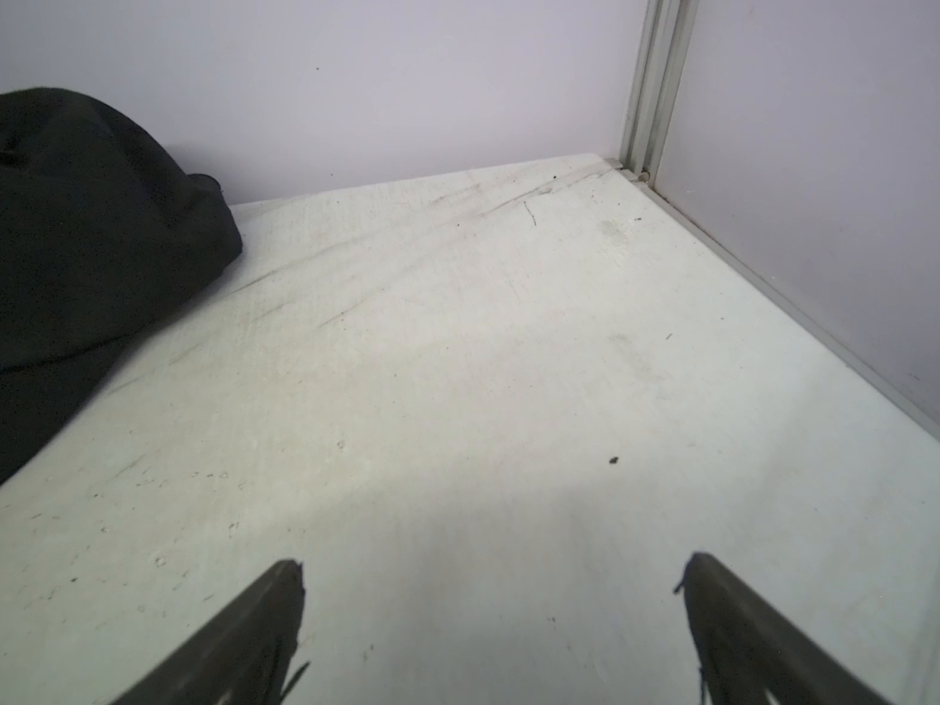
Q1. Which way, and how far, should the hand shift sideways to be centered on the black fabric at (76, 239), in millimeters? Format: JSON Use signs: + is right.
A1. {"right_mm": -208}

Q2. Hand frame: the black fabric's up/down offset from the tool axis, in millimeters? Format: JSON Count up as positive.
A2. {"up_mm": 45}

